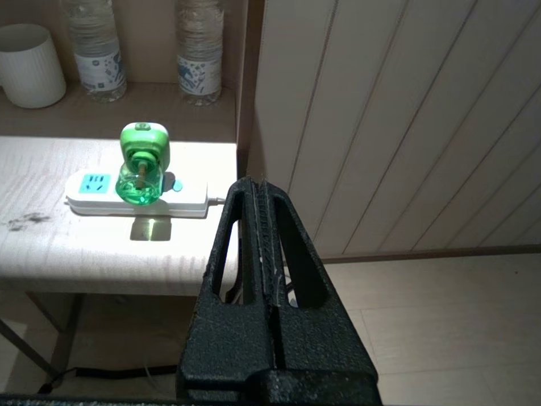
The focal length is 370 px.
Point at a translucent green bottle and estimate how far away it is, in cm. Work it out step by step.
Pixel: (144, 135)
Edges: (139, 205), (147, 123)
Span in the image = √((147 - 139)² + (205 - 123)²) = 82 px
Actual span ≈ 8.4 cm
Distance from the camera = focal length · actual span / span in the image = 370 · 8.4 / 82 = 37.9 cm
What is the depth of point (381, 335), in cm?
109.7
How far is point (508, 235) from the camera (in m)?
1.14
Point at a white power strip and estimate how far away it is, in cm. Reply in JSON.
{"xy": [93, 198], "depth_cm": 41.8}
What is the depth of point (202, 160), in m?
0.49
